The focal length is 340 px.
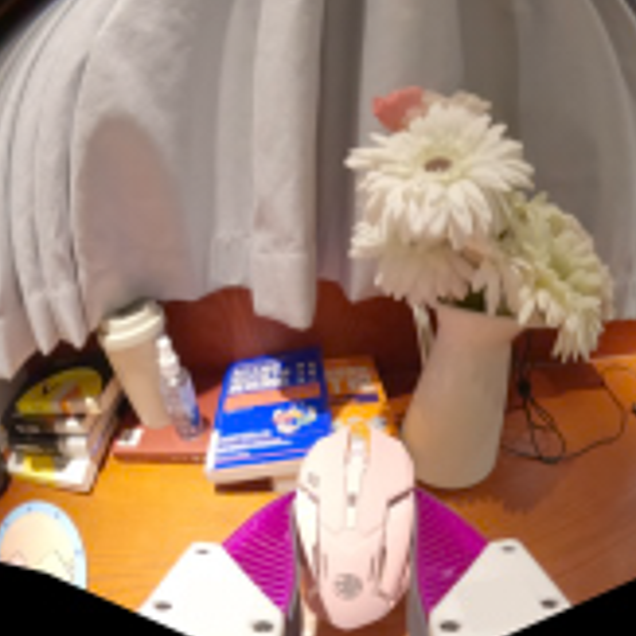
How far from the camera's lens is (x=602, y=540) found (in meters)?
0.22

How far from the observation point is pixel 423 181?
0.18 m

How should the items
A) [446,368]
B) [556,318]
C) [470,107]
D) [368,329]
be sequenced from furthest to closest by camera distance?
1. [368,329]
2. [446,368]
3. [470,107]
4. [556,318]

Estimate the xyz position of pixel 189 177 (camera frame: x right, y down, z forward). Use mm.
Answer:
(-145, -160, 339)

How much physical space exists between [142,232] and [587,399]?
0.71 meters

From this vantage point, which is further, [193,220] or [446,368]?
[193,220]

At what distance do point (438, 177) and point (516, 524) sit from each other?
0.35 metres

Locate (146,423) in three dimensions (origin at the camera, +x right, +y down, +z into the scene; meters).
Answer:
(-0.240, 0.136, 0.412)

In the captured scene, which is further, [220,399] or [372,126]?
[220,399]

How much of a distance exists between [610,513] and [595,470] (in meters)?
0.08

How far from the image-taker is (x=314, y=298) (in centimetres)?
31.3

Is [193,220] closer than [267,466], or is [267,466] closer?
[267,466]

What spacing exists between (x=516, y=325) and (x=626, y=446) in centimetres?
37.5

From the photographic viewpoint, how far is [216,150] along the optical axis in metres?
0.37

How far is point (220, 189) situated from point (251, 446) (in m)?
0.31

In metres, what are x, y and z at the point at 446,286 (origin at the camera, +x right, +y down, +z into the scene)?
(0.093, -0.025, 0.236)

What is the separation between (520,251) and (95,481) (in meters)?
0.53

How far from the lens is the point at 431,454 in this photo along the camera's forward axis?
32.7 centimetres

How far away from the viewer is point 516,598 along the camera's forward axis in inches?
2.08

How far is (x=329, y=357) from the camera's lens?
52.1cm

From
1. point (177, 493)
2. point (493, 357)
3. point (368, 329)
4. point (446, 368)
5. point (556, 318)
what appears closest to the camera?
point (556, 318)

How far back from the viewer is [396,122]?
0.746 ft

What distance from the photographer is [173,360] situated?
355mm
